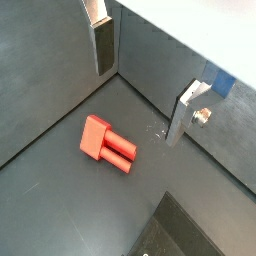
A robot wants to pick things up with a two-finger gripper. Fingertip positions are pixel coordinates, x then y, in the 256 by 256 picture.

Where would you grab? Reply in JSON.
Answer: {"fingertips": [[101, 169], [123, 131]]}

